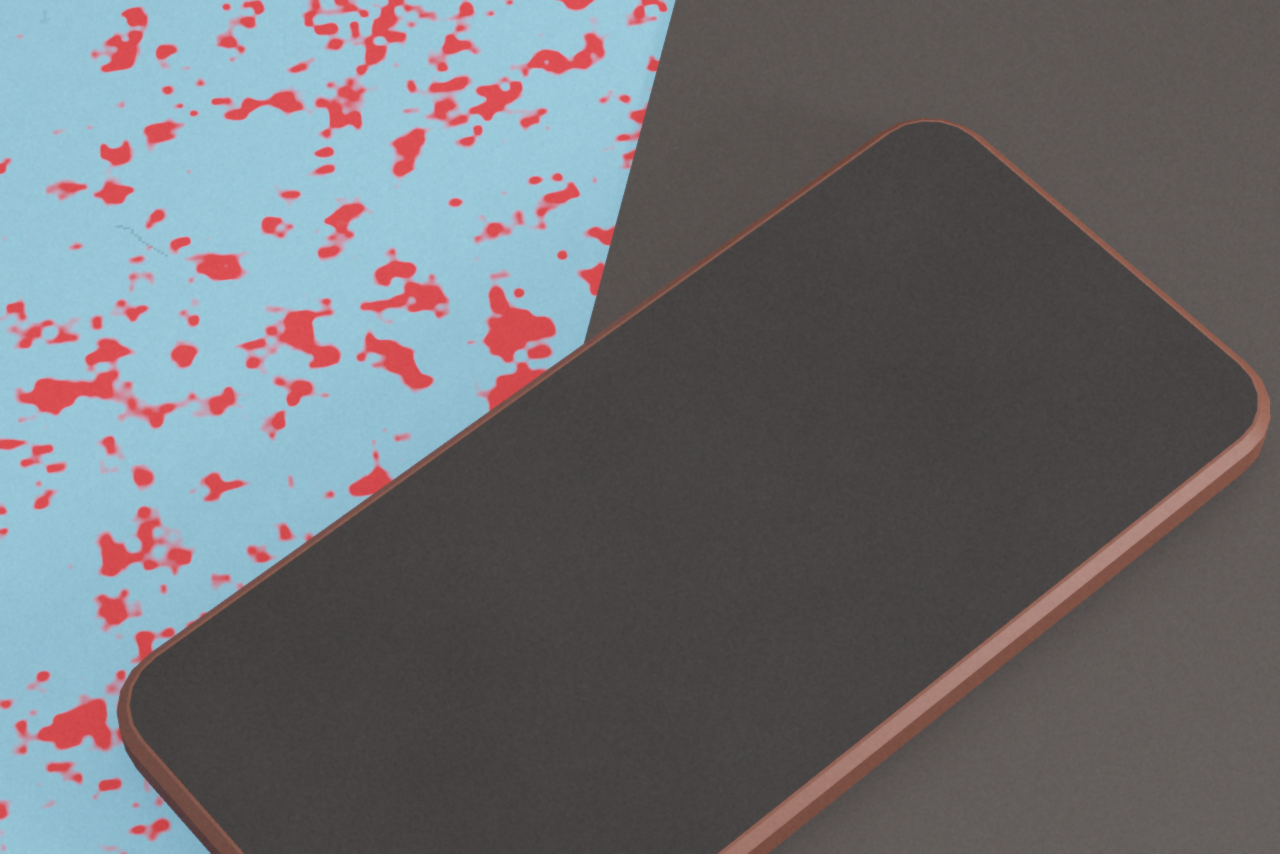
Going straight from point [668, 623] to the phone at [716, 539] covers 1.5 cm.
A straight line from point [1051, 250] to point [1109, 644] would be 6.1 cm long.
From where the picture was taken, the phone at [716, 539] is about 46.2 cm away.
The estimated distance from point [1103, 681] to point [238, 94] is 16.2 cm.
